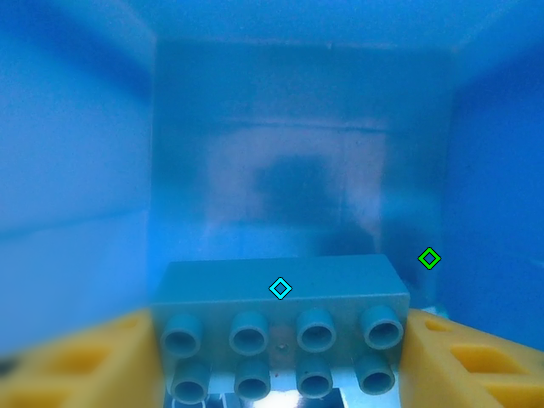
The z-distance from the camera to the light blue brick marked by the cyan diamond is 8.2 centimetres.
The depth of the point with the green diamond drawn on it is 14.0 centimetres.
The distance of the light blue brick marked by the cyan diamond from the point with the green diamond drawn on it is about 8.6 centimetres.
